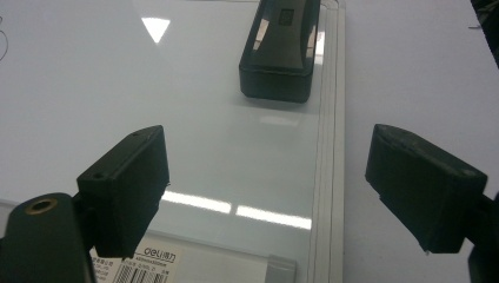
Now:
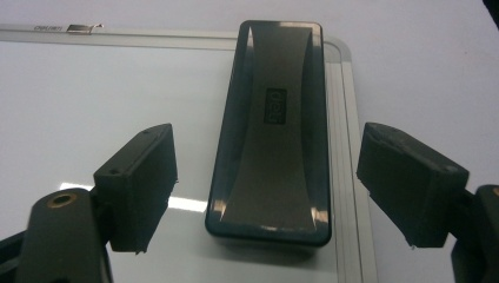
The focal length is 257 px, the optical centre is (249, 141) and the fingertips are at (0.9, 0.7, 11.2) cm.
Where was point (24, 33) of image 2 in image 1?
out of view
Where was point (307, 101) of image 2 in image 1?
[307, 21]
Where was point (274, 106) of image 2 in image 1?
[285, 17]
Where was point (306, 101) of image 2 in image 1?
[305, 19]
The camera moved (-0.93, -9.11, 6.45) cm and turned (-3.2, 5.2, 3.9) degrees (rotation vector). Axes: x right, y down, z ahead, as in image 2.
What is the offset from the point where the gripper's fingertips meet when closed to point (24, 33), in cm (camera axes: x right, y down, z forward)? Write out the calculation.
Match in image 1: out of view, so can't triangulate
Depth ≈ 20.0 cm
Right of the camera ≈ -17.7 cm
Down from the camera ≈ -8.4 cm
From the fingertips = (right, down, depth) − fingertips = (-17.7, -8.4, 20.0) − (0.9, 0.7, 11.2) = (-18.6, -9.1, 8.8) cm
If I closed now, would that point be between the fingertips? no
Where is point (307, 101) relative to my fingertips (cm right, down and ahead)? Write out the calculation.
Match in image 1: (307, 21)
Lens distortion: small
Without the rotation = (307, 21) rotated by (3.2, -5.2, -3.9) degrees = (275, 2)
Disparity in y = 2 − 101 = -99 px
Pixels from centre = 2 − 141 = -139 px
Depth = (focal length × move down − pixels from centre × move ahead) ÷ disparity = (257 × (-9.11) − (-139) × 6.45) ÷ (-99) = (-2341.27 − (-896.55)) ÷ (-99) = -1444.72 ÷ (-99) = 14.6 cm
Right of the camera = (x − centre x) × depth ÷ focal length = (307 − 249) × 14.6 ÷ 257 = 3.3 cm
Down from the camera = (y − centre y) × depth ÷ focal length = (101 − 141) × 14.6 ÷ 257 = -2.3 cm
From the fingertips = (right, down, depth) − fingertips = (3.3, -2.3, 14.6) − (0.9, 0.7, 11.2) = (2.4, -3.0, 3.4) cm
If I closed now, would that point be between the fingertips? no
